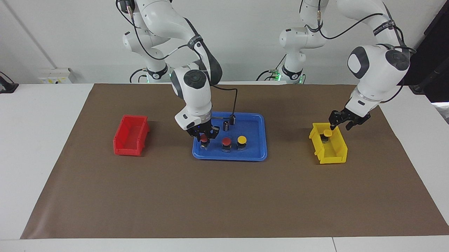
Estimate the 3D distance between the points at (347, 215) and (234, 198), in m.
0.44
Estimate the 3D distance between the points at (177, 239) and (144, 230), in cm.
12.9
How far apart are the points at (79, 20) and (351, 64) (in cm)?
175.4
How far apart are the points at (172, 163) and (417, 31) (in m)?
2.11
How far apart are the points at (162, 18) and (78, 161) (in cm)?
71.7
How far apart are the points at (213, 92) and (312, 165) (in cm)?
63.1
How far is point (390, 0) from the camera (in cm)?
150.1
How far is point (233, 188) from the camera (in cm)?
89.3
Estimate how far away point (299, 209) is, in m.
0.85
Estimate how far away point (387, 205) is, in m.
0.86
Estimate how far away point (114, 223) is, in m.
0.81
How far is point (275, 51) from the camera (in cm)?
182.1
